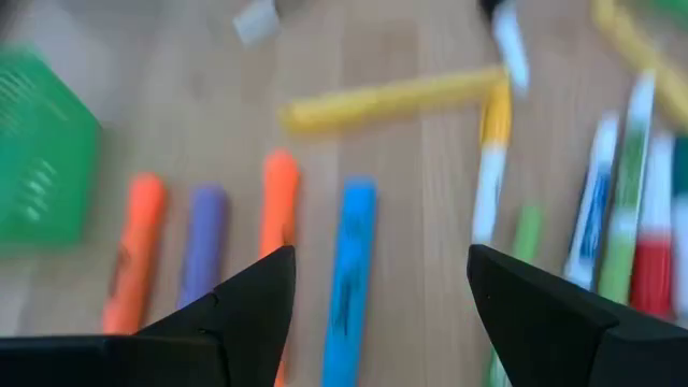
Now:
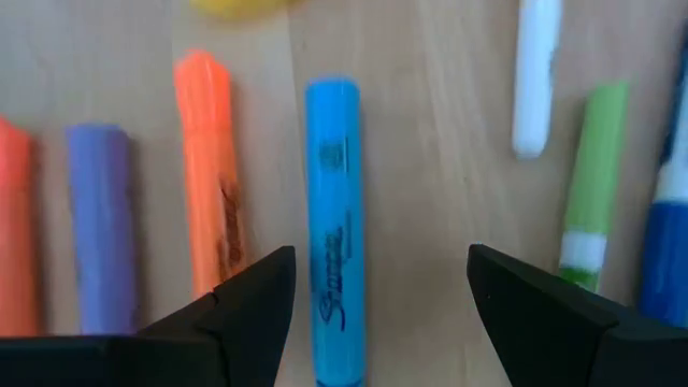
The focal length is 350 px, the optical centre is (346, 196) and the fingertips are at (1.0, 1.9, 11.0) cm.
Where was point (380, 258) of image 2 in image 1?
[377, 302]
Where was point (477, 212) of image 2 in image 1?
[445, 279]
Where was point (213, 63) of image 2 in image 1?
[289, 159]
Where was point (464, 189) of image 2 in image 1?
[438, 264]
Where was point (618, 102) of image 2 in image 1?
[536, 215]
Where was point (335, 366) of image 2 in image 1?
[337, 372]
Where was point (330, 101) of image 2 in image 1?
[358, 193]
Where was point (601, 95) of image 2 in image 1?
[526, 209]
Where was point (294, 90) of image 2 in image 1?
[336, 186]
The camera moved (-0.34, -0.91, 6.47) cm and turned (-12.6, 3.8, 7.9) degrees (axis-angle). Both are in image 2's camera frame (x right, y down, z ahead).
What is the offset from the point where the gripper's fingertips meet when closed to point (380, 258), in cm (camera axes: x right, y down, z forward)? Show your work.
In image 1: (377, 302)
Lens distortion: small
Without the rotation = (377, 302) rotated by (12.6, -3.8, -7.9) degrees = (361, 219)
Disparity in y = 219 - 258 = -39 px
Pixels from centre = 219 - 196 = 23 px
Depth = (focal length × move down - pixels from centre × move ahead) / disparity = (350 × (-0.91) - 23 × 6.47) / (-39) = (-318.5 - 148.81) / (-39) = -467.31 / (-39) = 12.0 cm
Right of the camera = (x - centre x) × depth / focal length = (380 - 346) × 12.0 / 350 = 1.2 cm
Down from the camera = (y - centre y) × depth / focal length = (258 - 196) × 12.0 / 350 = 2.1 cm
Offset = (right, down, depth) - fingertips = (1.2, 2.1, 12.0) - (1.0, 1.9, 11.0) = (0.2, 0.2, 1.0) cm
Between the fingers? maybe
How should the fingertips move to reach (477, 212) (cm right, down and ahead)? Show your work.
In image 1: (445, 279)
Lens distortion: small
Without the rotation = (445, 279) rotated by (12.6, -3.8, -7.9) degrees = (423, 188)
Disparity in x = 423 - 477 = -54 px
Pixels from centre = 423 - 346 = 77 px
Depth = (focal length × move right - pixels from centre × move ahead) / disparity = (350 × (-0.34) - 77 × 6.47) / (-54) = (-119 - 498.19) / (-54) = -617.19 / (-54) = 11.4 cm
Right of the camera = (x - centre x) × depth / focal length = (477 - 346) × 11.4 / 350 = 4.3 cm
Down from the camera = (y - centre y) × depth / focal length = (212 - 196) × 11.4 / 350 = 0.5 cm
Offset = (right, down, depth) - fingertips = (4.3, 0.5, 11.4) - (1.0, 1.9, 11.0) = (3.3, -1.4, 0.4) cm
Between the fingers? maybe
